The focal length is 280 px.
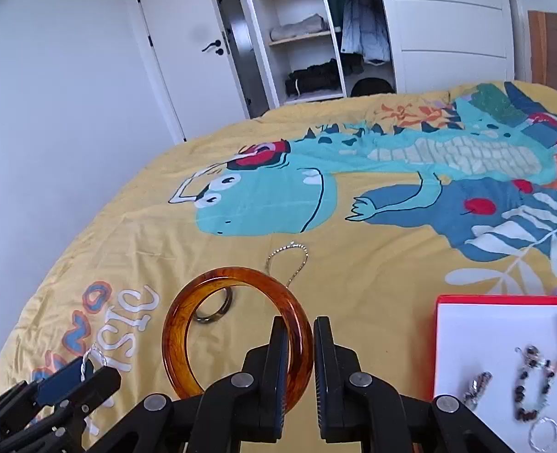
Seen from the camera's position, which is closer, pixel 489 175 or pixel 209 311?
pixel 209 311

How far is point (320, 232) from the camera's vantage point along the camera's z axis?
46.8cm

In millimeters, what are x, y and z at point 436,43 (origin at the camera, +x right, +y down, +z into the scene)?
(769, -964, 1053)

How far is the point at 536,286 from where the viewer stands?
25.4 centimetres

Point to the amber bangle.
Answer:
(212, 307)

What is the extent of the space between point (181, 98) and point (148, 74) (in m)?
0.441

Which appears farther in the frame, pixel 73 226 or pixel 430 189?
pixel 73 226

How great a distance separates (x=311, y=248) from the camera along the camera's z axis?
44.2cm

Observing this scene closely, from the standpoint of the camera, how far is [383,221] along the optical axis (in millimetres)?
443

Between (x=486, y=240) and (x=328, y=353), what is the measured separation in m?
0.385

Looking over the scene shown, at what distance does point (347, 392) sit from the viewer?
7.0 cm

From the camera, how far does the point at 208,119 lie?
2031mm

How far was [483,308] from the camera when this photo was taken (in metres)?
0.253

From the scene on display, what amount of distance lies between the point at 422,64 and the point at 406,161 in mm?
1009

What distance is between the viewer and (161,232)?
24.08 inches

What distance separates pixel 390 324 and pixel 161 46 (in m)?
2.418

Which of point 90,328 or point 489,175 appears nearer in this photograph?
point 90,328

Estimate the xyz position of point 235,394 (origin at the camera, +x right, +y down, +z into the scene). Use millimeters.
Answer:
(-13, 46, 69)
